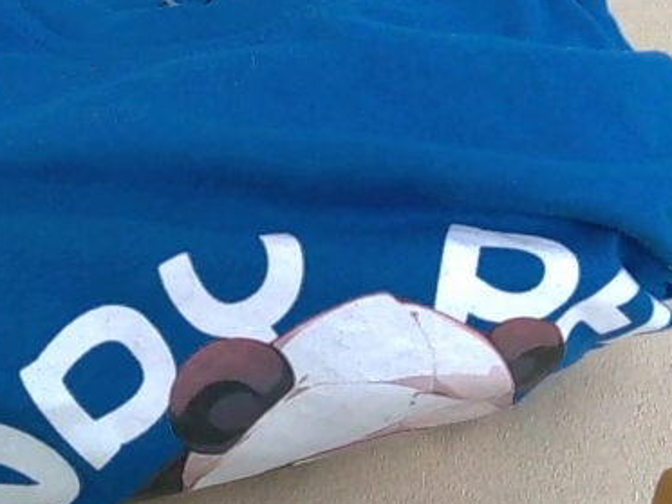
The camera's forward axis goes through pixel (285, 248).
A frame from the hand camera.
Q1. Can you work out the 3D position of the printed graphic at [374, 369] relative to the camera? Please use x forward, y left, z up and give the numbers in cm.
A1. (14.4, -1.8, -2.5)

